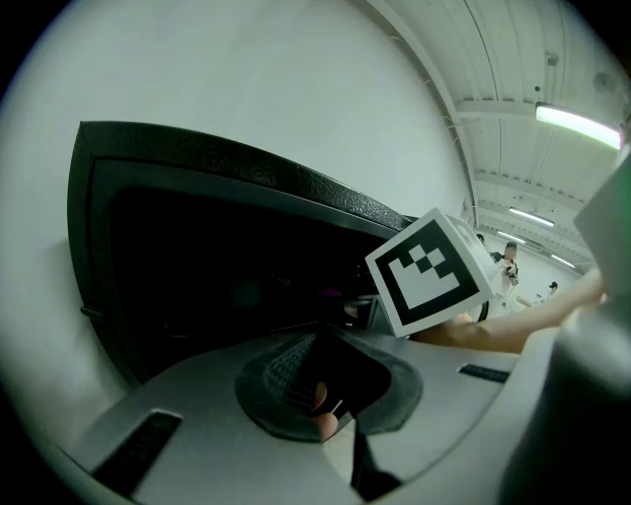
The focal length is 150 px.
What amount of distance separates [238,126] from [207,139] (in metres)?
0.630

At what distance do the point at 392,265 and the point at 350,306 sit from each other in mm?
62

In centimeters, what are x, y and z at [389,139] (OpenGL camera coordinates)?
(50.8, 78.5, -85.0)

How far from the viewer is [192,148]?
57 mm

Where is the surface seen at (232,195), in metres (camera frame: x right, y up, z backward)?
(-0.046, 0.031, -0.076)

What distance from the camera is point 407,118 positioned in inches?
34.43

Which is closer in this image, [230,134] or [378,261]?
[378,261]

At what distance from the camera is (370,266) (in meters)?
0.117

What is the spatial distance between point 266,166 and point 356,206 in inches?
2.88

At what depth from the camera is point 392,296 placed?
0.100 m

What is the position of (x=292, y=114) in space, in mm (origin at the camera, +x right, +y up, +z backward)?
(-106, 605, -529)

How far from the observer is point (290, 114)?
526 millimetres

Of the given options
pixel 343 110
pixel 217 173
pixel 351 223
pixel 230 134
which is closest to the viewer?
pixel 217 173

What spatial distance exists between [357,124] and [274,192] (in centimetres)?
95.7

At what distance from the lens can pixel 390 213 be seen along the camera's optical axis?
0.143m

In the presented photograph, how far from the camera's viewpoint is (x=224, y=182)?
2.81 inches

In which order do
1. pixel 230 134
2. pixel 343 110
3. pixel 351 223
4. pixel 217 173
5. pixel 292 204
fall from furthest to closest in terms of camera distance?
pixel 343 110, pixel 230 134, pixel 351 223, pixel 292 204, pixel 217 173

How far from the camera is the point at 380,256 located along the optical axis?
0.371ft

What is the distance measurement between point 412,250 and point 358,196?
0.059 metres

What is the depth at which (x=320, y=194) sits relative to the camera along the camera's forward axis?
10.0 centimetres

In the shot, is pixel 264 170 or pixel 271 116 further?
pixel 271 116

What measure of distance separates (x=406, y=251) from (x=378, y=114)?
1.151 m
